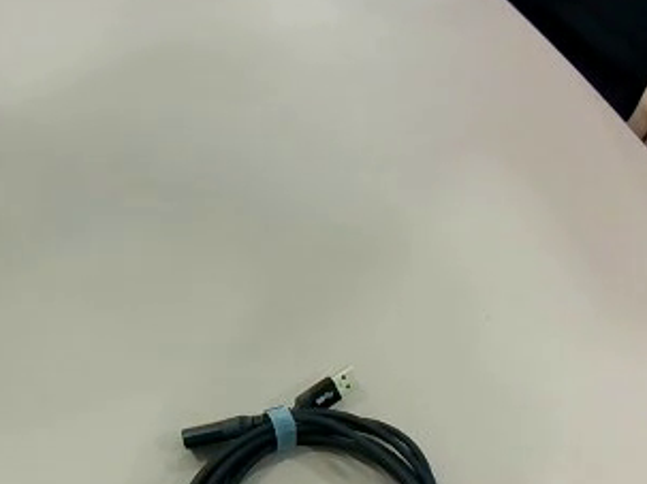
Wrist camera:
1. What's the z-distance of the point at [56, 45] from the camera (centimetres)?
About 58.0 centimetres.
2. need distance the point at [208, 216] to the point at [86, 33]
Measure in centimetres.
22.5 centimetres
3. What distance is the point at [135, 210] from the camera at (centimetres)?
Maybe 47.7 centimetres.
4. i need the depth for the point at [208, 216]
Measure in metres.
Close to 0.478 metres.
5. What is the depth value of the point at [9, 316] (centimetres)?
Estimated at 42.0 centimetres.
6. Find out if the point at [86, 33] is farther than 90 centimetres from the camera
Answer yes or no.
No
